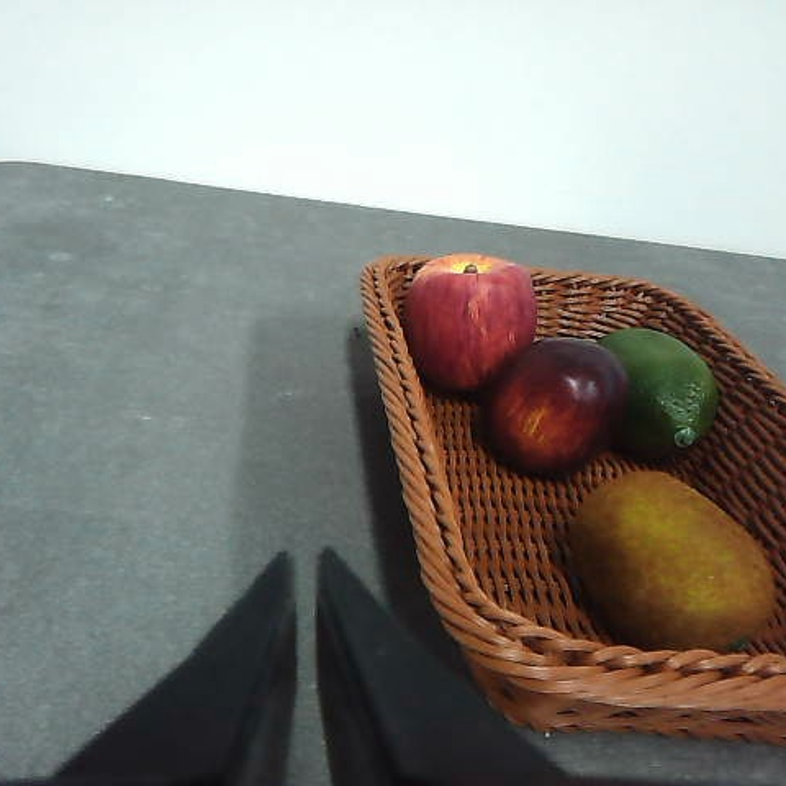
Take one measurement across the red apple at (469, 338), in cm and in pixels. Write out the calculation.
Physical span ≈ 7.3 cm
Edge pixels: (469, 254), (469, 390)
Span in pixels = 390 − 254 = 136 px
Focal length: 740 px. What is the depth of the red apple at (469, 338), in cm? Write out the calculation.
Depth = focal length × physical span ÷ span in pixels = 740 × 7.3 ÷ 136 = 39.7 cm
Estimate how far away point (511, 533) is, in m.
0.314
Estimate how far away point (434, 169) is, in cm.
70.6
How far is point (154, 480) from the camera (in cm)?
32.8
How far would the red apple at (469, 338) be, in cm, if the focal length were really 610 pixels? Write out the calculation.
Depth = focal length × physical span ÷ span in pixels = 610 × 7.3 ÷ 136 = 32.7 cm
